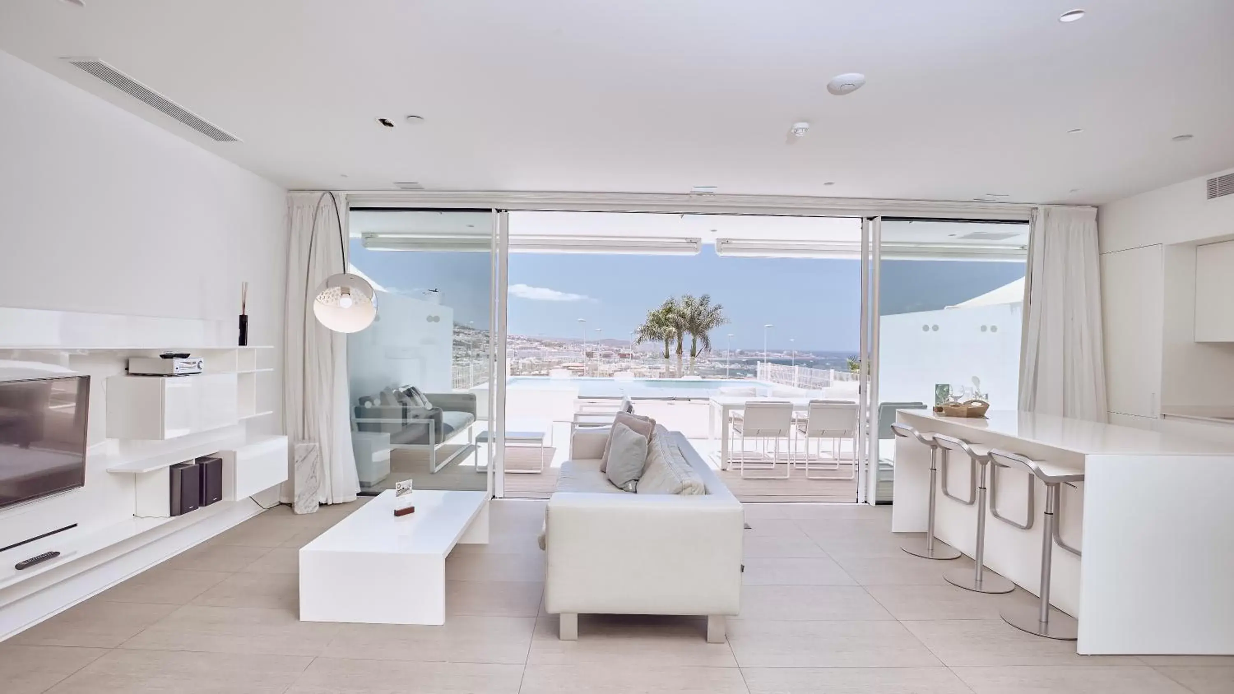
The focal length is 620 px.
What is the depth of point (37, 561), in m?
2.600
